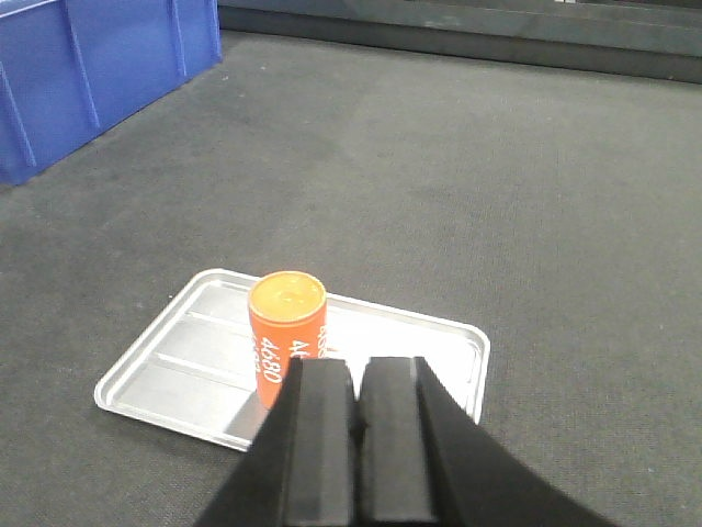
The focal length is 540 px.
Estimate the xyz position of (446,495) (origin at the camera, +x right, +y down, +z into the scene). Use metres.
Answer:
(0.013, 0.033, 0.072)

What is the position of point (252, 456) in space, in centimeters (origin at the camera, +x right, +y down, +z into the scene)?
(-1.5, 3.2, 8.3)

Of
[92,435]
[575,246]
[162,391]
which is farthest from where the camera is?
[575,246]

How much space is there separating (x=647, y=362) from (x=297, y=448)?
0.365 meters

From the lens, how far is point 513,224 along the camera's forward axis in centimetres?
50.7

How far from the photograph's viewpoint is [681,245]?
48.2 cm

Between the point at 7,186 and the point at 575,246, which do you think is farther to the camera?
the point at 7,186

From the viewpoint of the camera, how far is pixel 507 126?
67.9 centimetres

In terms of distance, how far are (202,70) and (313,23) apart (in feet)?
0.771

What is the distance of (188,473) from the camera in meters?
0.307

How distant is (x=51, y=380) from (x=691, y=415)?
41.0cm

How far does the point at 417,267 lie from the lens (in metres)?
0.456

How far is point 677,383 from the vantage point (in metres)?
0.363

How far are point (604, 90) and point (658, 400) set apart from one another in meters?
0.548

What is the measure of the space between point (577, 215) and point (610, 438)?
0.807 ft

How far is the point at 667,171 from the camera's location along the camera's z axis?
587 millimetres

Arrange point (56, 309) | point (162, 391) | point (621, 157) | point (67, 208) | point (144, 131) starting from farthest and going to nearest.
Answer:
point (144, 131)
point (621, 157)
point (67, 208)
point (56, 309)
point (162, 391)

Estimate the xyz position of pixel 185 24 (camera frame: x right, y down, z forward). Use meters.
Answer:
(-0.230, -0.307, 0.758)

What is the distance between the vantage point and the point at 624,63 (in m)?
0.803

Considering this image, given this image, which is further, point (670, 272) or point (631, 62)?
point (631, 62)

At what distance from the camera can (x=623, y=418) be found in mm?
341

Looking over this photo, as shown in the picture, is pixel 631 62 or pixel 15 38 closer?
pixel 15 38

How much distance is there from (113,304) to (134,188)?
176 millimetres
